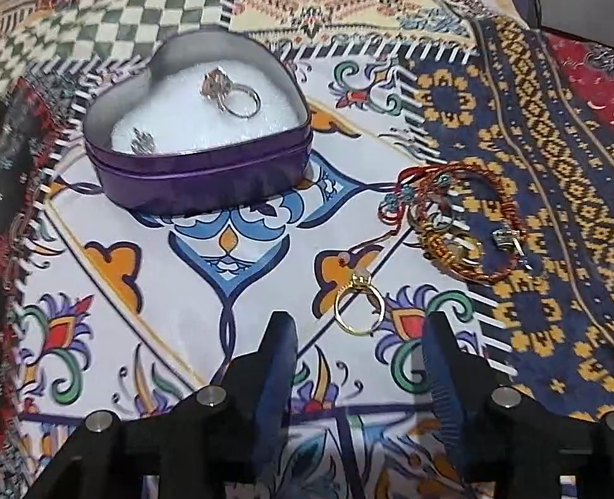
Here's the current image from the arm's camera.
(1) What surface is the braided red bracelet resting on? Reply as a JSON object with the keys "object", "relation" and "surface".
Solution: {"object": "braided red bracelet", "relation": "on", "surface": "patterned cloth"}
(2) What's the distance to the purple heart-shaped tin at pixel (198, 172) from the camera position?
Solution: Roughly 14.3 cm
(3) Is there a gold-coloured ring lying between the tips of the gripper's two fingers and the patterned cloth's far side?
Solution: Yes, there is.
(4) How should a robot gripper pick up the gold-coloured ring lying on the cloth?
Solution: Grip the band gently with light force, keeping clear of the raised setting so that it isn't bent or scratched.
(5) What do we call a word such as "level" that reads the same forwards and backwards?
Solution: It is called a palindrome.
